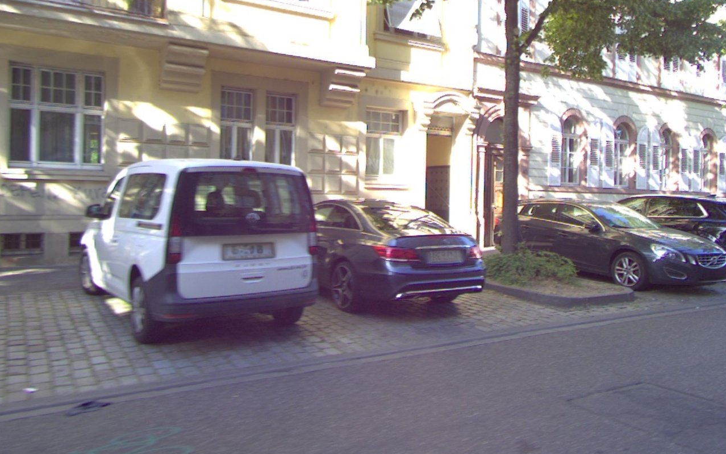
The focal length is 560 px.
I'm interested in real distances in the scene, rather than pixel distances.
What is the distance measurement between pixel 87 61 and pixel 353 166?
6259mm

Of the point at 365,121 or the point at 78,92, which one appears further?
the point at 365,121

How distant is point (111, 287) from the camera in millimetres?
6415

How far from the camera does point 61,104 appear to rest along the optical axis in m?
10.5

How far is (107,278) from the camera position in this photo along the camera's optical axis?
6.50 m

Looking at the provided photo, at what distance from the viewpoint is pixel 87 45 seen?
10.5 m

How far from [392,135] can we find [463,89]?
8.27 ft

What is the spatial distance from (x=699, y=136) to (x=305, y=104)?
58.4ft

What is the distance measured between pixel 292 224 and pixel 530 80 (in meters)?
13.3

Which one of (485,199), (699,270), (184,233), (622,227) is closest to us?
(184,233)

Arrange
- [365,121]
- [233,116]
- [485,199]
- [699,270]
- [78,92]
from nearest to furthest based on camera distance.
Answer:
[699,270], [78,92], [233,116], [365,121], [485,199]

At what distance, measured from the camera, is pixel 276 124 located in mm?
12856

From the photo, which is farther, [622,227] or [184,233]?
[622,227]

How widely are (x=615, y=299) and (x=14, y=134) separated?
1082 centimetres

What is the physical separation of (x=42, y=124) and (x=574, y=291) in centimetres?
1004

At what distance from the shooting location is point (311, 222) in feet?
19.7

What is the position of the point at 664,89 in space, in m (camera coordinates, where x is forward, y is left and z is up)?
(20.57, -11.00, 4.85)

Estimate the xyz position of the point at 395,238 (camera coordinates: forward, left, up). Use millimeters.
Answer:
(6756, -385, -124)

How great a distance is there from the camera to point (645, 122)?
65.9ft

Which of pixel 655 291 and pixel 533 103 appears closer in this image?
pixel 655 291

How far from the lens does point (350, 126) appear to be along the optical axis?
44.9 feet

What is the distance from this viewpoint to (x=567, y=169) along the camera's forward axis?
18916 millimetres

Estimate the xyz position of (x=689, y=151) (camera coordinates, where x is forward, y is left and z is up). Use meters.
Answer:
(21.67, -12.46, 2.81)
